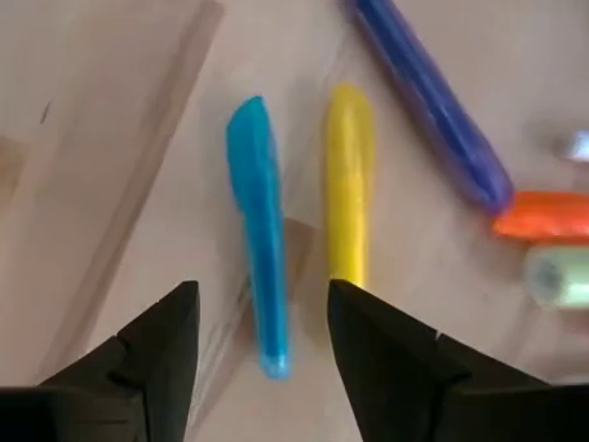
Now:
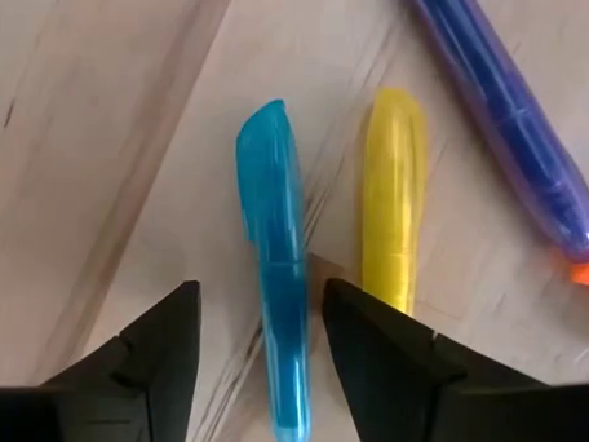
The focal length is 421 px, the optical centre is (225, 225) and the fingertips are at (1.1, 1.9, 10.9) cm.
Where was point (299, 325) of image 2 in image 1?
[280, 276]
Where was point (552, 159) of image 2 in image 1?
[470, 139]
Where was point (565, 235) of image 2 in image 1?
[484, 197]
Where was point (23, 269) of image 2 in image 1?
[54, 238]
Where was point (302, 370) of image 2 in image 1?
[283, 312]
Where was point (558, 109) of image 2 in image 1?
[475, 101]
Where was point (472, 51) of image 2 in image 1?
[404, 56]
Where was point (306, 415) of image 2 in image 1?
[287, 347]
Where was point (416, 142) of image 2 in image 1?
[365, 129]
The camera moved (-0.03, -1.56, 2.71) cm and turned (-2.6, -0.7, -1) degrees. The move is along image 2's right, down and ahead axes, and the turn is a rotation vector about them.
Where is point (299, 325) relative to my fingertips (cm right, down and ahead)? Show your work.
In image 1: (280, 276)
Lens distortion: small
With the camera's turn undone = (280, 276) rotated by (2.6, 0.7, 1) degrees = (284, 258)
Parallax in y = 258 - 325 = -67 px
Pixels from centre = 258 - 225 = 33 px
Depth = (focal length * move down - pixels from centre * move ahead) / parallax = (421 * (-1.56) - 33 * 2.71) / (-67) = (-656.76 - 89.43) / (-67) = -746.19 / (-67) = 11.1 cm
Right of the camera = (x - centre x) * depth / focal length = (299 - 225) * 11.1 / 421 = 2.0 cm
Down from the camera = (y - centre y) * depth / focal length = (325 - 225) * 11.1 / 421 = 2.6 cm
Offset = (right, down, depth) - fingertips = (2.0, 2.6, 11.1) - (1.1, 1.9, 10.9) = (0.9, 0.7, 0.2) cm
Between the fingers? yes
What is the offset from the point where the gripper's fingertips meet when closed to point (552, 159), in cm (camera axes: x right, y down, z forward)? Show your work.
In image 1: (470, 139)
Lens distortion: small
With the camera's turn undone = (470, 139) rotated by (2.6, 0.7, 1) degrees = (481, 123)
Parallax in x = 481 - 552 = -71 px
Pixels from centre = 481 - 225 = 256 px
Depth = (focal length * move right - pixels from centre * move ahead) / parallax = (421 * (-0.03) - 256 * 2.71) / (-71) = (-12.63 - 693.76) / (-71) = -706.39 / (-71) = 9.9 cm
Right of the camera = (x - centre x) * depth / focal length = (552 - 225) * 9.9 / 421 = 7.7 cm
Down from the camera = (y - centre y) * depth / focal length = (159 - 225) * 9.9 / 421 = -1.6 cm
Offset = (right, down, depth) - fingertips = (7.7, -1.6, 9.9) - (1.1, 1.9, 10.9) = (6.6, -3.5, -1.0) cm
Between the fingers? no
